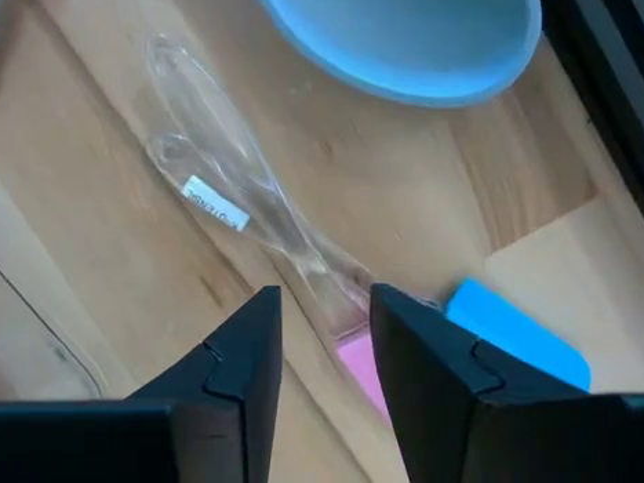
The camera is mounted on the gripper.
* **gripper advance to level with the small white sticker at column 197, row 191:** 5.4 cm
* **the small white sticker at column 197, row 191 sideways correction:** 4.3 cm left
